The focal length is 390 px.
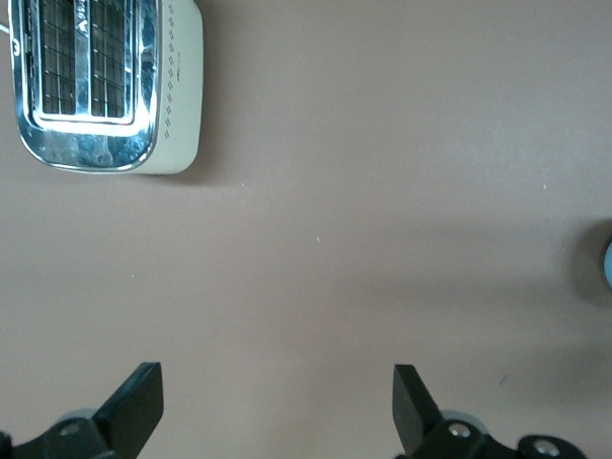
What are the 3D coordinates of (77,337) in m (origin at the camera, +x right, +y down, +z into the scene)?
(-0.373, 0.177, 0.629)

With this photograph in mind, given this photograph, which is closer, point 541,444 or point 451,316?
point 541,444

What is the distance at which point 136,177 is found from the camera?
59.3 cm

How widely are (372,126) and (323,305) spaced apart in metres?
0.279

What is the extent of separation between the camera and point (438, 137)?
22.56 inches

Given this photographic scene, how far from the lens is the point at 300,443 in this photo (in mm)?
643

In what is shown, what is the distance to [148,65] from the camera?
0.405m

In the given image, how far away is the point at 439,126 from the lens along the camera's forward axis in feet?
1.873

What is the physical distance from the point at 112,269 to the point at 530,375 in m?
0.684

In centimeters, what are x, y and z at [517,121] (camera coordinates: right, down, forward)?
(30.3, -15.6, 56.7)

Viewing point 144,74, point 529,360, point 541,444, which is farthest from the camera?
point 529,360

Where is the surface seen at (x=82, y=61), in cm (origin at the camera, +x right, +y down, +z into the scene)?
(-23.3, -17.5, 40.9)

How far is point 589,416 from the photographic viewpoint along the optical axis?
0.625 m

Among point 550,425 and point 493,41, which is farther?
point 550,425

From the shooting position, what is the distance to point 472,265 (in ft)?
1.958

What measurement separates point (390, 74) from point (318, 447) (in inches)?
23.55

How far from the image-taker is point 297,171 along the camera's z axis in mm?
585

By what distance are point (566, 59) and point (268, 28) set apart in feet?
1.383

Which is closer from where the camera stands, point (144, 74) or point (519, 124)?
point (144, 74)

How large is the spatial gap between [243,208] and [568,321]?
532 millimetres

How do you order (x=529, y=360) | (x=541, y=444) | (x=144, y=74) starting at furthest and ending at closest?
1. (x=529, y=360)
2. (x=144, y=74)
3. (x=541, y=444)

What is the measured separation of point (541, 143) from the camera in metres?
0.570

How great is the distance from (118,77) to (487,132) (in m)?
0.494
